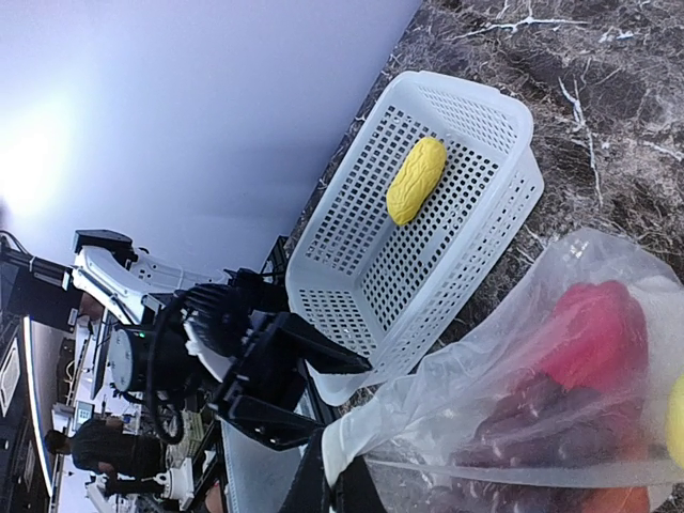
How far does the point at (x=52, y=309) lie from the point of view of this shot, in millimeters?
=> About 837 mm from the camera.
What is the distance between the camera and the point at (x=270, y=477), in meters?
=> Roughly 0.619 m.
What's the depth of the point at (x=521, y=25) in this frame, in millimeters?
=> 390 mm, roughly.
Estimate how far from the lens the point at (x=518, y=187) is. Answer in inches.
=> 11.3 in or so.
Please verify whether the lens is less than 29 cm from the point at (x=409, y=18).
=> No
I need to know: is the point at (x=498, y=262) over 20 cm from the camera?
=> Yes
